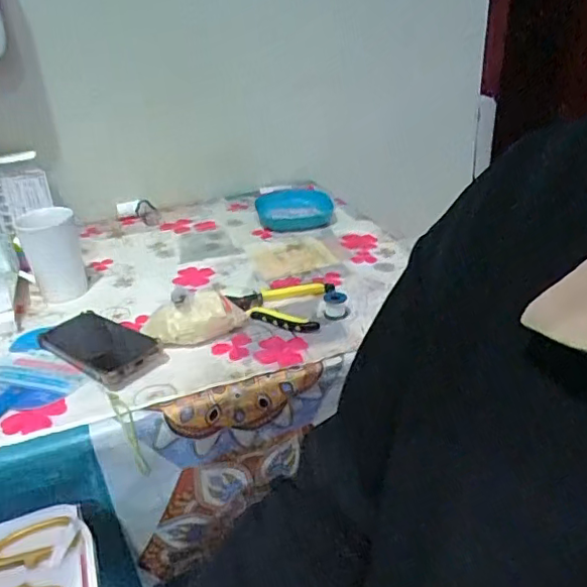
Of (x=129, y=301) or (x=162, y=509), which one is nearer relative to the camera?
(x=162, y=509)

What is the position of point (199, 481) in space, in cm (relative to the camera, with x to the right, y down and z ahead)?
(-10.9, 21.8, 66.4)

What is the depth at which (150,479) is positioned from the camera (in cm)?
63.0

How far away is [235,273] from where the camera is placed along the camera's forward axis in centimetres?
86.6

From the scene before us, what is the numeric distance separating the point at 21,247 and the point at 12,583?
461 mm

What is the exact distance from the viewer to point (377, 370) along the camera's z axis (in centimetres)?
32.4

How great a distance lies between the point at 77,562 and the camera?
0.47 m

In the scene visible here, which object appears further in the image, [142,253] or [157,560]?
[142,253]

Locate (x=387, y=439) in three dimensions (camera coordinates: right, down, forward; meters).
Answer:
(0.049, 0.076, 0.298)

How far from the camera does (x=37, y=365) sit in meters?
0.68

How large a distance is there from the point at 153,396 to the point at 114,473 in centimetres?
8.8

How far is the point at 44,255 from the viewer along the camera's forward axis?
803 mm

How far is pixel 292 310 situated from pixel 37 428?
0.33 meters

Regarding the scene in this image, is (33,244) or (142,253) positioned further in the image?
(142,253)

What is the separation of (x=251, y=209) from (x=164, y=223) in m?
0.16

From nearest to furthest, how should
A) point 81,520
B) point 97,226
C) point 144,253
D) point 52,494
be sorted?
point 81,520
point 52,494
point 144,253
point 97,226

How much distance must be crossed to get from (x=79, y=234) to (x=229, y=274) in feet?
1.07

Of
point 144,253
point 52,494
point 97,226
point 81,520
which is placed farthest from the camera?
point 97,226

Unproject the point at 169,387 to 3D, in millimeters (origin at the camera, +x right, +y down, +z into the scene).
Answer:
(-137, 105, 637)

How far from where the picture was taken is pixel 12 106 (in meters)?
0.98

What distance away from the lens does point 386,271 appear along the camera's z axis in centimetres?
85.8

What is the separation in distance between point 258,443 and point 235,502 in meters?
0.09

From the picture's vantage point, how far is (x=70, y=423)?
1.975 feet
